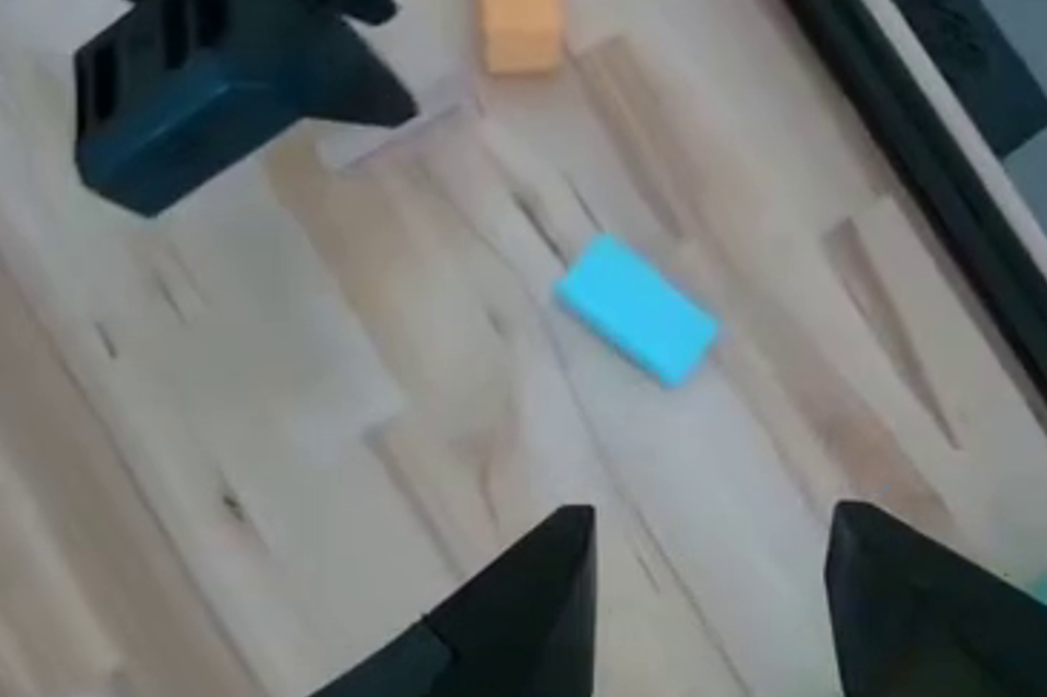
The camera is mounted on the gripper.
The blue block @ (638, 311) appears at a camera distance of 36.2 centimeters.
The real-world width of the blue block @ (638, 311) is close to 3.5 centimeters.
